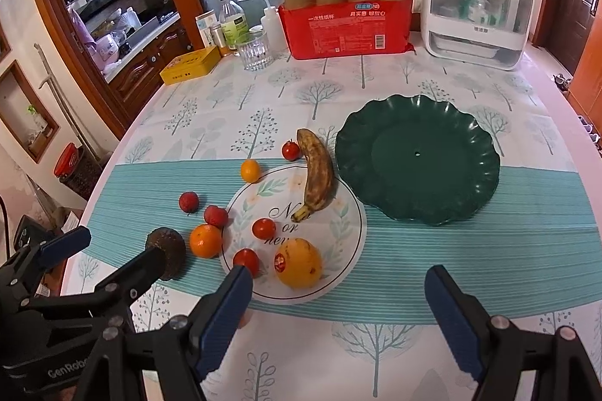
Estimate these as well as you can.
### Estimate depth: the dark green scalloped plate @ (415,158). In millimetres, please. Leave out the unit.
366

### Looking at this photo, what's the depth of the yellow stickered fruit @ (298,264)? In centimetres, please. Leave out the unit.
25.8

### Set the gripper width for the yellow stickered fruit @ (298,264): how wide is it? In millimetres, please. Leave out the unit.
50

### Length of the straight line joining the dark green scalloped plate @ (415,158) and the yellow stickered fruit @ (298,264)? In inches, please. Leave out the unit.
8.8

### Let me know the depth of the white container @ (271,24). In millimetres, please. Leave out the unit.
556

